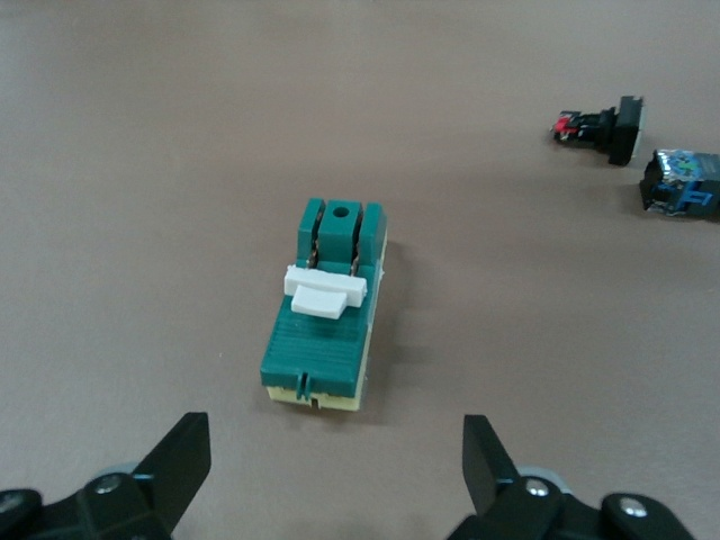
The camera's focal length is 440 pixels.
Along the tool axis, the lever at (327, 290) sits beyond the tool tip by 41 mm.
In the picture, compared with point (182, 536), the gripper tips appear higher.
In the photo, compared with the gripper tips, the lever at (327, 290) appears higher.
